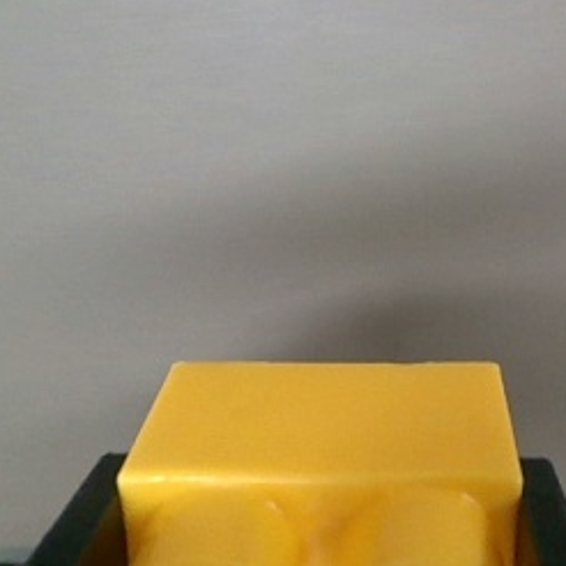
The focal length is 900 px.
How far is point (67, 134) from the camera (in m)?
0.287
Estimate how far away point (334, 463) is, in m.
0.138
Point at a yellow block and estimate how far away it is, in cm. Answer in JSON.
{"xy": [332, 502], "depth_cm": 13.5}
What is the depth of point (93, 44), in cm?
28.5
